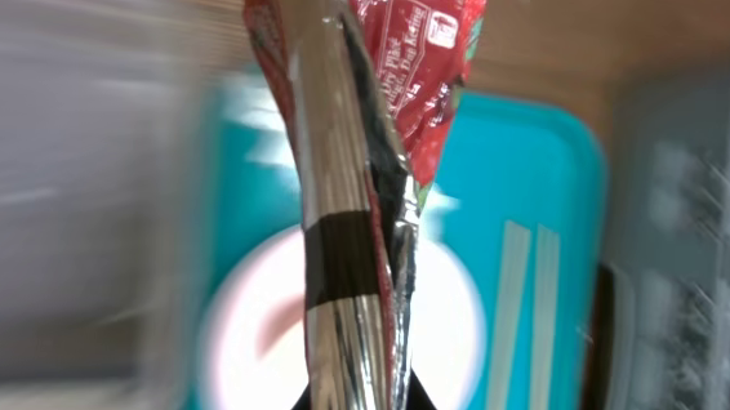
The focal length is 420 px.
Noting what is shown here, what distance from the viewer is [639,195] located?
32.3cm

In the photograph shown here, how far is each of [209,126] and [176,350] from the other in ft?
0.475

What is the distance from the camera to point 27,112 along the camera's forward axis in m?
0.239

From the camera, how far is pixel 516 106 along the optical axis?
0.314 metres

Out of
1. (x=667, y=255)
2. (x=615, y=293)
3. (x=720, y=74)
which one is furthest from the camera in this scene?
(x=615, y=293)

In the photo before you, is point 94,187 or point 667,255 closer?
point 94,187

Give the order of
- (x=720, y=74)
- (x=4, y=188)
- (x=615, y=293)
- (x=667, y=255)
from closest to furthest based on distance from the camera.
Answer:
(x=4, y=188)
(x=720, y=74)
(x=667, y=255)
(x=615, y=293)

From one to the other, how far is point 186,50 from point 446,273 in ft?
0.750

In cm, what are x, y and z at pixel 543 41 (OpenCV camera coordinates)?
(14.6, -13.4, 33.8)

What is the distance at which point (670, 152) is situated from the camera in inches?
11.91

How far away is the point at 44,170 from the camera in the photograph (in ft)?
0.803

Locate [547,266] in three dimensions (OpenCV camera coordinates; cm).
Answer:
(15.1, 5.1, 34.6)

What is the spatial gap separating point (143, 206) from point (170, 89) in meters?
0.075

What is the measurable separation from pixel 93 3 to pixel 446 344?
1.053 feet

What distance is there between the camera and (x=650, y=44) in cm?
36.9

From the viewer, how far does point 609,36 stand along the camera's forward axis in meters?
0.355

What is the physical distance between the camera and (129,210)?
10.15 inches

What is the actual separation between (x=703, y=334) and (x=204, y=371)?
334mm

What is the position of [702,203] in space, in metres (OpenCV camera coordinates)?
(0.231, -0.001, 0.283)

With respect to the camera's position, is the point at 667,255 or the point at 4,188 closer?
the point at 4,188

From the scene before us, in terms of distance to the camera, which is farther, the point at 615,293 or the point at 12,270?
the point at 615,293

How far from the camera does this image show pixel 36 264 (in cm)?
24.7

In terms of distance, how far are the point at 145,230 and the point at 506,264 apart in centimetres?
26.3
